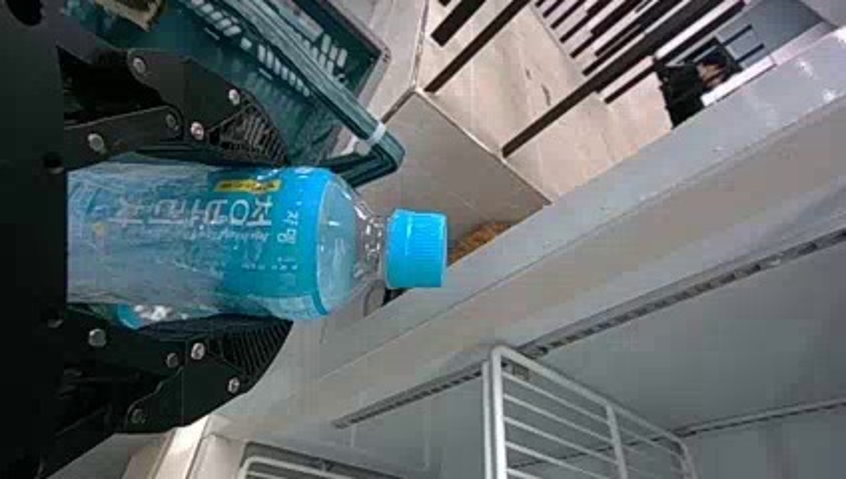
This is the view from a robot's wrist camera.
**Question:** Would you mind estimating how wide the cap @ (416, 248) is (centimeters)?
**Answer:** about 2.6 cm

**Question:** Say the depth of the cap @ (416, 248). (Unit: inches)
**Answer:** about 7.3 in

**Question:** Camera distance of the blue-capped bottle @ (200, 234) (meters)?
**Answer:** about 0.171 m

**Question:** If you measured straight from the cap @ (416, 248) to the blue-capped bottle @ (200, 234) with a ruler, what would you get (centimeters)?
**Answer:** about 8.6 cm

